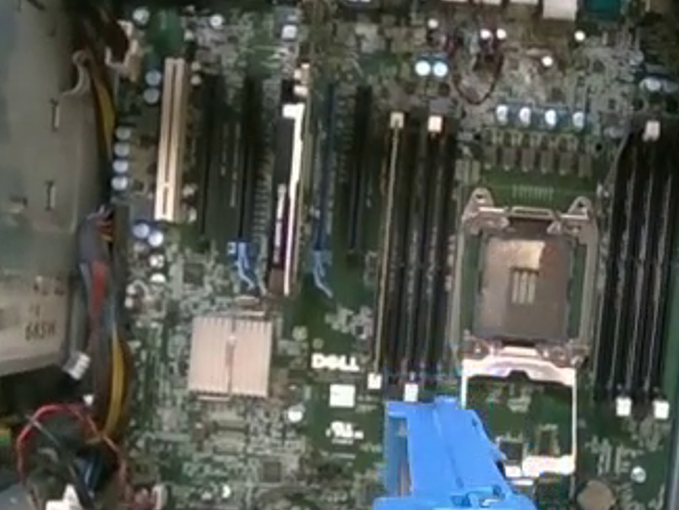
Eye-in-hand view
### What's the range from the camera to the spot at pixel 581,111?
a) 0.253 m
b) 0.455 m
b)

### Roughly how far is the spot at pixel 360,228 from the spot at pixel 443,40 in the actual scene?
a) 0.111 m
b) 0.519 m
c) 0.241 m
d) 1.121 m
a)

### Not the pixel distance, the real one: how far is the spot at pixel 65,193 from the spot at pixel 433,51?
a) 0.427 m
b) 0.208 m
b)

### Can you tell how far the spot at pixel 433,51 is from the camera?
a) 0.230 m
b) 0.464 m
b)

### Guess how far the spot at pixel 224,40 is from the lens.
a) 0.475 m
b) 0.222 m
a)

